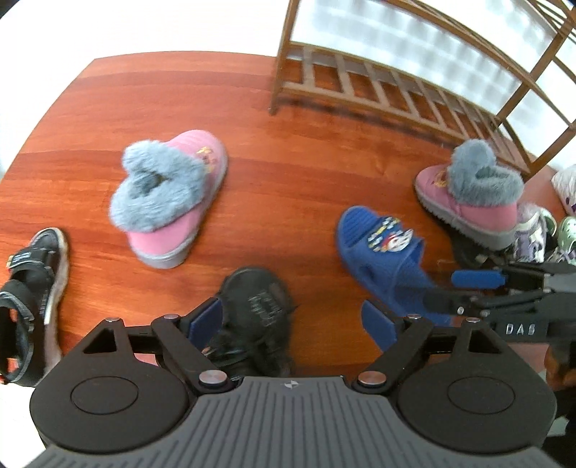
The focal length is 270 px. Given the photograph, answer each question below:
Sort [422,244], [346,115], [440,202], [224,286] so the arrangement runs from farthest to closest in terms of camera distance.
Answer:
[346,115]
[440,202]
[422,244]
[224,286]

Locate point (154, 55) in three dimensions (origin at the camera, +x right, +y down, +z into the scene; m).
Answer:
(-0.322, -0.422, 0.464)

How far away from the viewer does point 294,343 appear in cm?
26.5

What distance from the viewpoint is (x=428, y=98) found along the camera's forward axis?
49.5 cm

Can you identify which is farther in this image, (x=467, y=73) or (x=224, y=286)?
(x=467, y=73)

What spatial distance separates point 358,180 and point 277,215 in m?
0.141

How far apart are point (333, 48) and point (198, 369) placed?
25.51 inches

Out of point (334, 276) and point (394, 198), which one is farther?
point (394, 198)

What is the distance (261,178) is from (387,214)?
0.184 m

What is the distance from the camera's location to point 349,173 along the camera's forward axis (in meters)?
0.391

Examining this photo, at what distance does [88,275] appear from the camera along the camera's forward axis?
0.800 feet

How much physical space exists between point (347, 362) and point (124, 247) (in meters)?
0.284

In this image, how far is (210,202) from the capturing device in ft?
0.987

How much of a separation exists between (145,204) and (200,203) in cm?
7.1

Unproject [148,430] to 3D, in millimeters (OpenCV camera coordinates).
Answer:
(-30, 40, 39)

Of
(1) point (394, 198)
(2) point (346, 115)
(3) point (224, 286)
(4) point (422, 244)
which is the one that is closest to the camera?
(3) point (224, 286)

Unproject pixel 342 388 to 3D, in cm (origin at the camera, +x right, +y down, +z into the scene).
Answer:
(1.2, 3.8, 5.8)

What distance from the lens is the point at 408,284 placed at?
0.254 m

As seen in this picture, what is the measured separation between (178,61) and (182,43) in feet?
0.228

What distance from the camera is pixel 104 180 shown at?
0.993 ft

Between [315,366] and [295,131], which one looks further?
[295,131]

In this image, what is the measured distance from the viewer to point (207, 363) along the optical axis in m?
0.068

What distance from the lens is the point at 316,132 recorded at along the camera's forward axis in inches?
16.51
